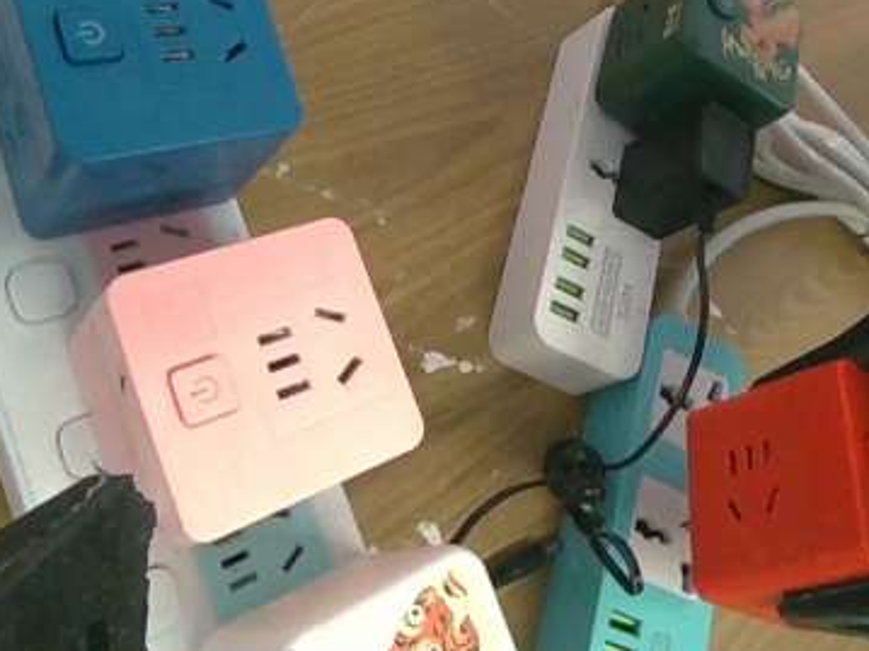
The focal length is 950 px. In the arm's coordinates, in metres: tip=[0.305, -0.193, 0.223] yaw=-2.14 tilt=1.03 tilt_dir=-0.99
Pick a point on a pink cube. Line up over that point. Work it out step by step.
Pink cube: pixel (240, 371)
Where the gripper would land: (100, 606)
Offset right in the picture ≈ 0.005 m
Offset up in the picture ≈ 0.045 m
Picture right, in the arm's axes = (cos(yaw), sin(yaw)) = (cos(-2.14), sin(-2.14)) = (-0.539, -0.842)
Picture up, in the arm's axes = (-sin(yaw), cos(yaw)) = (0.842, -0.539)
Move = offset right × picture right + offset up × picture up = 0.005 × (-0.539, -0.842) + 0.045 × (0.842, -0.539) = (0.035, -0.028) m
New position = tip + move = (0.305, -0.193) + (0.035, -0.028) = (0.340, -0.221) m
Length of the move = √(0.035² + (-0.028)²) = 0.045 m
Lined up before moving (within 0.02 m)? 0.045 ≥ 0.02, so no
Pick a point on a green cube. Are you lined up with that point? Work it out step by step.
Green cube: pixel (708, 35)
Where the gripper would land: (100, 606)
Offset right in the picture ≈ 0.155 m
Offset up in the picture ≈ 0.186 m
Picture right, in the arm's axes = (cos(yaw), sin(yaw)) = (cos(-2.14), sin(-2.14)) = (-0.539, -0.842)
Picture up, in the arm's axes = (-sin(yaw), cos(yaw)) = (0.842, -0.539)
Move = offset right × picture right + offset up × picture up = 0.155 × (-0.539, -0.842) + 0.186 × (0.842, -0.539) = (0.073, -0.231) m
New position = tip + move = (0.305, -0.193) + (0.073, -0.231) = (0.378, -0.424) m
Length of the move = √(0.073² + (-0.231)²) = 0.242 m
Lined up (within 0.02 m)? 0.242 ≥ 0.02, so no
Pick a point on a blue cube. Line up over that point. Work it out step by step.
Blue cube: pixel (136, 83)
Where the gripper would land: (100, 606)
Offset right in the picture ≈ -0.027 m (measured parallel to the ground, though from here the point appears right of the landing spot)
Offset up in the picture ≈ 0.107 m
Picture right, in the arm's axes = (cos(yaw), sin(yaw)) = (cos(-2.14), sin(-2.14)) = (-0.539, -0.842)
Picture up, in the arm's axes = (-sin(yaw), cos(yaw)) = (0.842, -0.539)
Move = offset right × picture right + offset up × picture up = -0.027 × (-0.539, -0.842) + 0.107 × (0.842, -0.539) = (0.105, -0.035) m
New position = tip + move = (0.305, -0.193) + (0.105, -0.035) = (0.410, -0.228) m
Length of the move = √(0.105² + (-0.035)²) = 0.111 m
Lined up before moving (within 0.02 m)? 0.111 ≥ 0.02, so no
